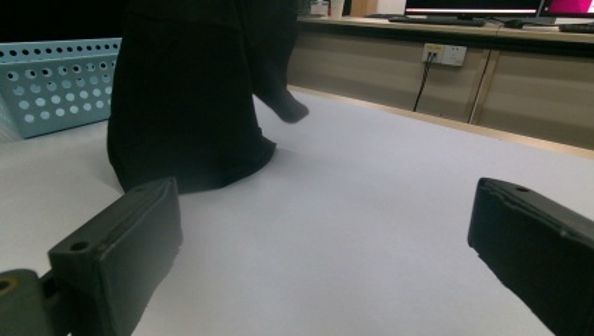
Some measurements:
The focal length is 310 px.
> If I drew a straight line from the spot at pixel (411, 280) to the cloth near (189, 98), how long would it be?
Around 20 centimeters, point to point.
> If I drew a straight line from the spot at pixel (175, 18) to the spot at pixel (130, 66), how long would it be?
Around 5 centimeters, point to point.
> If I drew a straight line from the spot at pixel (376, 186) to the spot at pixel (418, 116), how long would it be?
Around 29 centimeters, point to point.
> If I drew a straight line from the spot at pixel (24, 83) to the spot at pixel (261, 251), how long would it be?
Around 33 centimeters, point to point.
